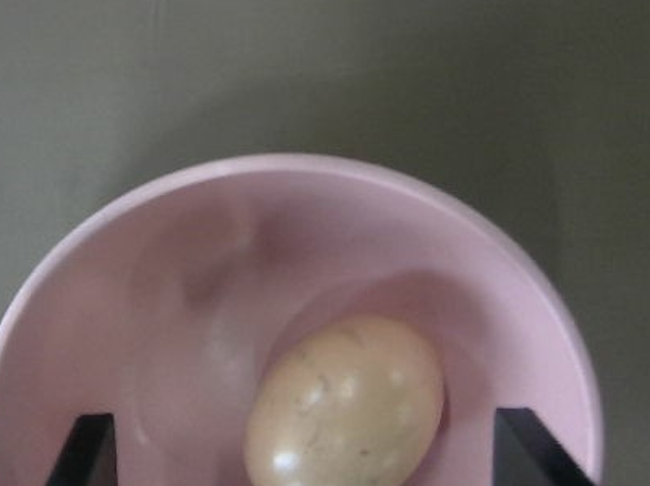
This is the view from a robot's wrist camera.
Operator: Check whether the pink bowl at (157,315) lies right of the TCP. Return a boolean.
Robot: False
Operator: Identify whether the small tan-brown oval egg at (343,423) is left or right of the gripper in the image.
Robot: That's right.
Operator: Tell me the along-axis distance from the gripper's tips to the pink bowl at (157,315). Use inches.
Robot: About 1.4 inches, forward only.
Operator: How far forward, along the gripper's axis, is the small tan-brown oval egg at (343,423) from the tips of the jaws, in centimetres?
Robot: The small tan-brown oval egg at (343,423): 1.8 centimetres.
